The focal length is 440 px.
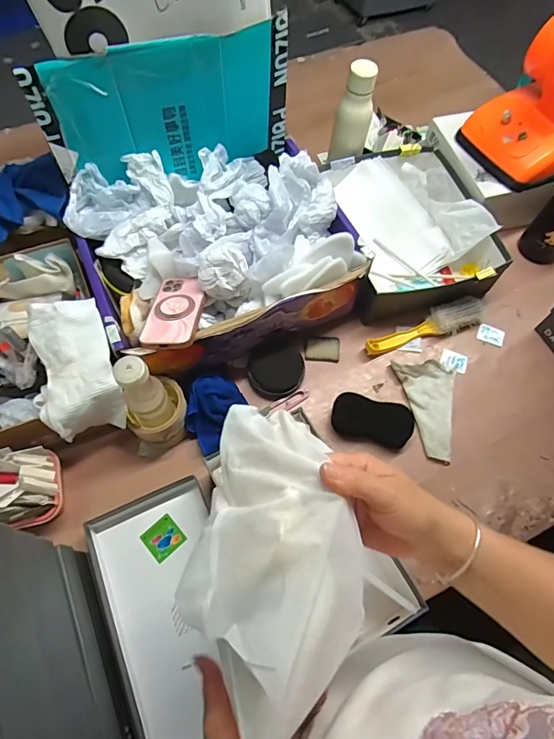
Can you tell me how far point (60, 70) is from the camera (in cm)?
54.3

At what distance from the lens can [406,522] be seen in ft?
1.093

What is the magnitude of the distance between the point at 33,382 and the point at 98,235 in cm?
23.8

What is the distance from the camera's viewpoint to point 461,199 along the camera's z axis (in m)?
0.816

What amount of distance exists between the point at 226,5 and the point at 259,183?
0.691ft

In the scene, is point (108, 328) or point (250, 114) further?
point (250, 114)

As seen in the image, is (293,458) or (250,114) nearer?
(293,458)

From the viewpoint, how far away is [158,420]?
0.634 meters

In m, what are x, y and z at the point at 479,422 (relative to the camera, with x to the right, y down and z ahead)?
(0.329, 0.087, 0.707)

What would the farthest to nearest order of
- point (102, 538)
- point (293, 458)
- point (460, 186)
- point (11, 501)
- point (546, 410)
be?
point (460, 186)
point (546, 410)
point (102, 538)
point (11, 501)
point (293, 458)

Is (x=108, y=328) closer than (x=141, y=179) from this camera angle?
Yes

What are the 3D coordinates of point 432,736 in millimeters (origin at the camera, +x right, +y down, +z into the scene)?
(99, 234, 278)

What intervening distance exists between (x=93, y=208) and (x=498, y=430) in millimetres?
732

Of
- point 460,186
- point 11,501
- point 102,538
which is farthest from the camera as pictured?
point 460,186

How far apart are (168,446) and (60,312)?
24.9 cm

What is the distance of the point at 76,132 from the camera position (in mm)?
613

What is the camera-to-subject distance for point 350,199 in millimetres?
842

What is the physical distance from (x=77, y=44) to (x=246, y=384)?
500mm

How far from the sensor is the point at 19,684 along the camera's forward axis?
35.0cm

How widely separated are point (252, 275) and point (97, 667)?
521 mm

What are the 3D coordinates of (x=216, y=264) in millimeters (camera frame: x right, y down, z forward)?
(-87, -149, 620)

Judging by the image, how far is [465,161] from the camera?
806mm

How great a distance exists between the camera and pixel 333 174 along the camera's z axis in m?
0.836
